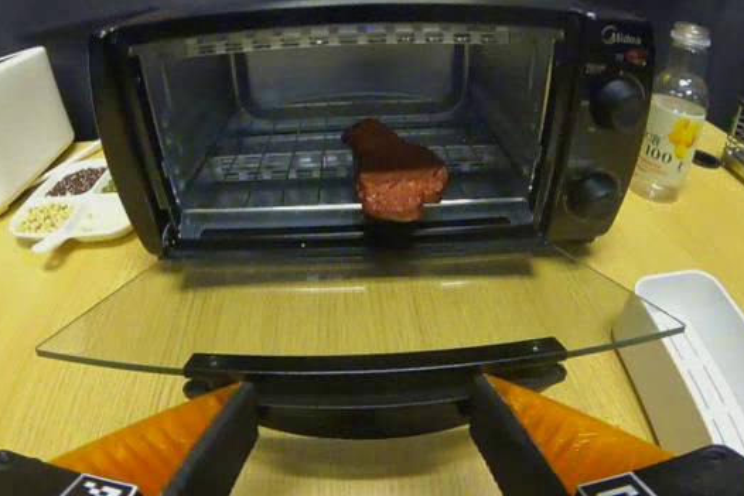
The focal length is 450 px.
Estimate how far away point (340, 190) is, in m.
0.334
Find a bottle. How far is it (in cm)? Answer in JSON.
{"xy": [672, 130], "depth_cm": 33.6}
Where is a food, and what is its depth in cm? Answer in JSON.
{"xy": [396, 171], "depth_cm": 29.9}
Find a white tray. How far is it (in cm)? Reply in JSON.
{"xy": [713, 362], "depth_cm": 19.9}
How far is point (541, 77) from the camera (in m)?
0.256
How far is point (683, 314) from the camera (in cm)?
23.5
